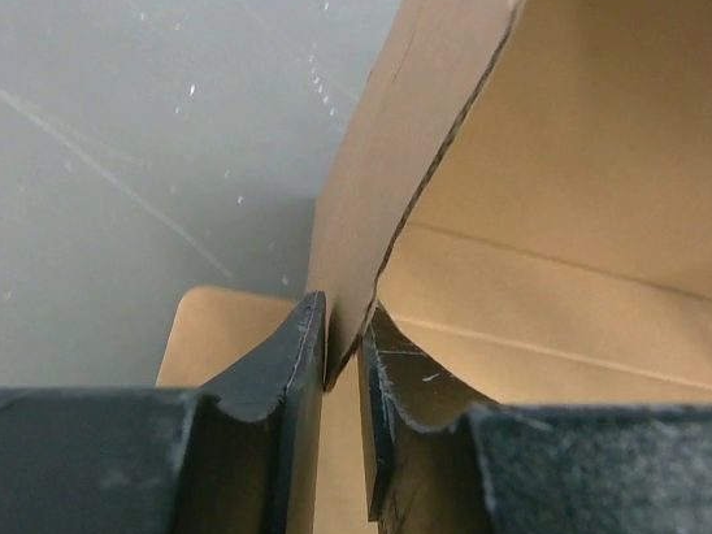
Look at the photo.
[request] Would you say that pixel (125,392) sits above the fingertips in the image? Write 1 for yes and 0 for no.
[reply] 0
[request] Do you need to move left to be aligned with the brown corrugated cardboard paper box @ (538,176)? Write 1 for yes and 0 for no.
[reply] 0
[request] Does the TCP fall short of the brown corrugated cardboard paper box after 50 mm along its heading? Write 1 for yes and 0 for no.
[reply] 1
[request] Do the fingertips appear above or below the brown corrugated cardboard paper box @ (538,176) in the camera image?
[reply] below
